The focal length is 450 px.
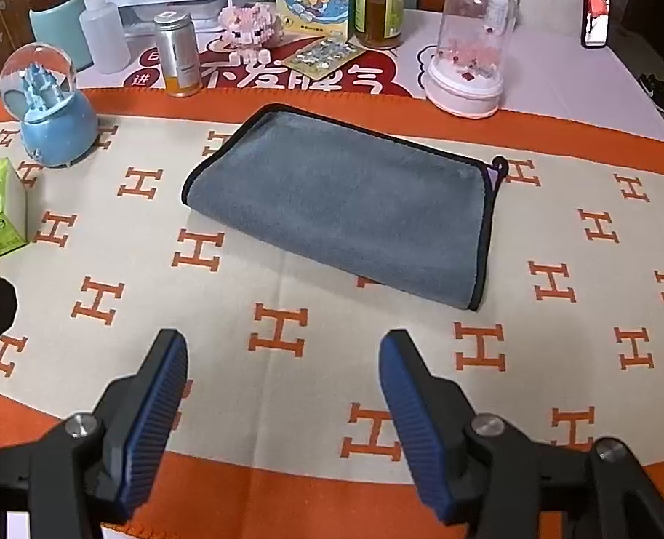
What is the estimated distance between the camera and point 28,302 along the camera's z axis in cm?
37.1

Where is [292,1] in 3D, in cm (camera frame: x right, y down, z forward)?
(-5.4, -41.4, 60.1)

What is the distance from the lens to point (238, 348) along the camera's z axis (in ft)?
1.196

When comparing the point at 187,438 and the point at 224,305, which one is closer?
the point at 187,438

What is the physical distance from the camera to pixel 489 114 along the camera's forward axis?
538mm

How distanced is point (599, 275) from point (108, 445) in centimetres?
47.4

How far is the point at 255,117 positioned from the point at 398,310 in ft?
0.890

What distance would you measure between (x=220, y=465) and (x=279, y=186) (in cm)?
27.2

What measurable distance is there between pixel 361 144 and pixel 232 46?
30.7 centimetres

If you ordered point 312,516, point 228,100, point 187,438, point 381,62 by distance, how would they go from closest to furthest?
1. point 312,516
2. point 187,438
3. point 228,100
4. point 381,62

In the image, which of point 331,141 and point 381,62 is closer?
point 331,141

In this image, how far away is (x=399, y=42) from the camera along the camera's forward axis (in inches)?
25.06

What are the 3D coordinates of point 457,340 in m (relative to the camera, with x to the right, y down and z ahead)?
(0.109, 0.063, 0.376)

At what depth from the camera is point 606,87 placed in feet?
2.007

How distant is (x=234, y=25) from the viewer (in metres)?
0.543

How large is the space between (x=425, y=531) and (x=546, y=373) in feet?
0.559

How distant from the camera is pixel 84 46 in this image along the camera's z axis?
56.0 centimetres

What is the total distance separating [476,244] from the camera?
40.7 cm

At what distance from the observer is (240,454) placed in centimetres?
31.8

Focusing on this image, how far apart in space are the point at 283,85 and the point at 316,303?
33.1 centimetres

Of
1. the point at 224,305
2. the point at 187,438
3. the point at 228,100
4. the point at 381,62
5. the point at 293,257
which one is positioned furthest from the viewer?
the point at 381,62

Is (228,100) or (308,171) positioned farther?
(228,100)

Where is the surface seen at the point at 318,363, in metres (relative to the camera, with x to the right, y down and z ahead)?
(-0.010, 0.077, 0.361)
